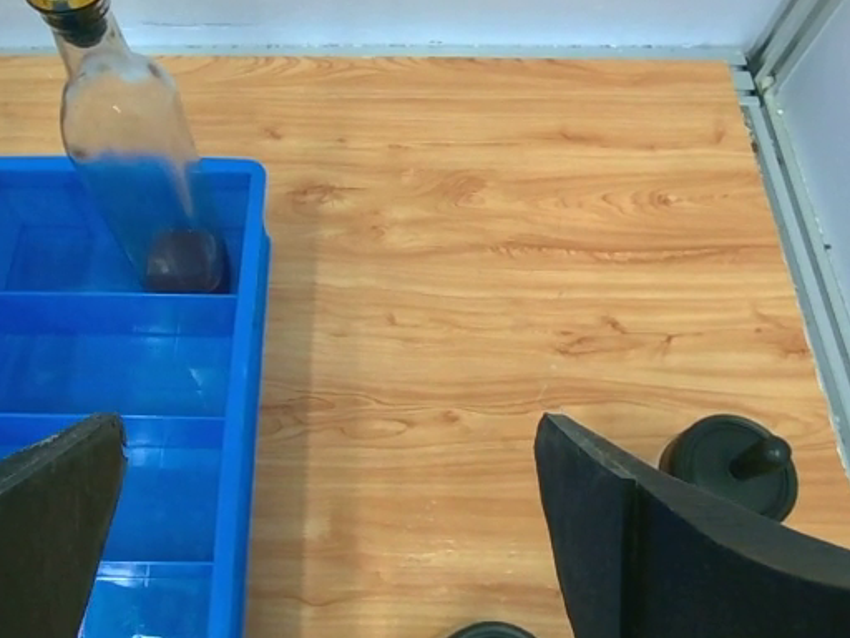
Query: How far apart sideways are the gripper tips and the blue plastic tray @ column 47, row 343, and in what direction?
Result: left by 213 millimeters
Query: How far in the gripper's pointing direction does the blue plastic tray lie beyond the fingertips?
Result: 241 millimeters
